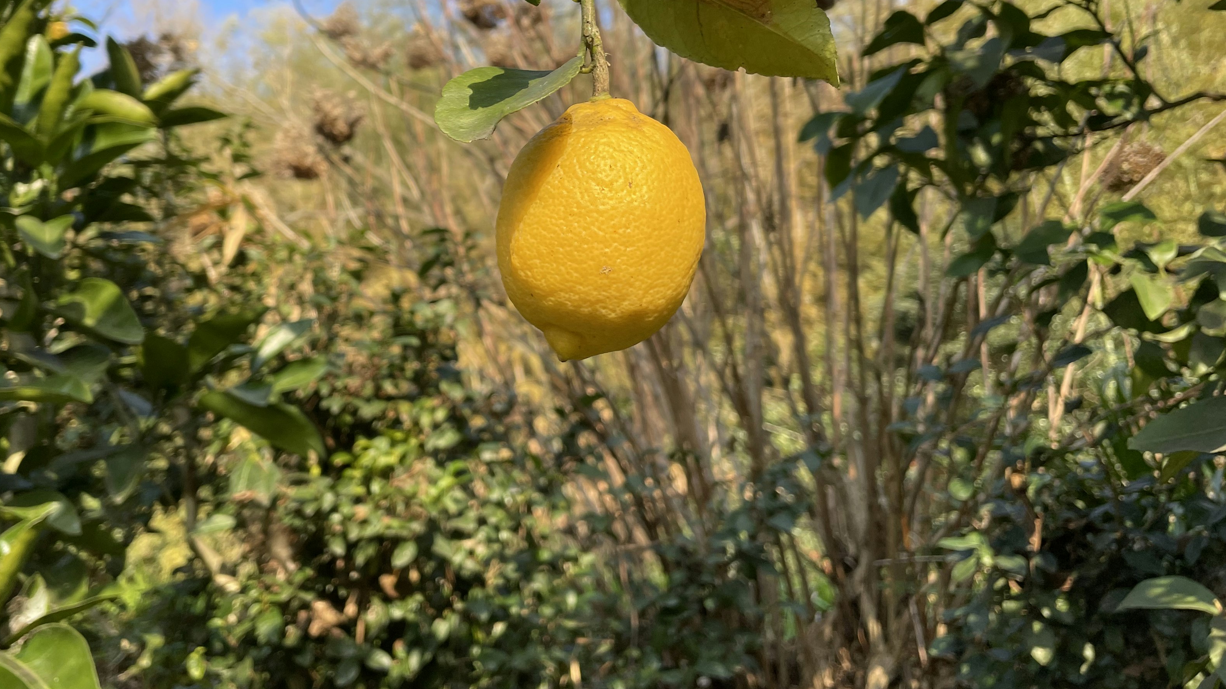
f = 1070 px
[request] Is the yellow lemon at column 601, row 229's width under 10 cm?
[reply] Yes.
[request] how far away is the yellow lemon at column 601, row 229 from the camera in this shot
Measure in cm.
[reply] 33.9
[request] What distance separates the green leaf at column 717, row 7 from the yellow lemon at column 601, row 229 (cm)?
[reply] 7.7
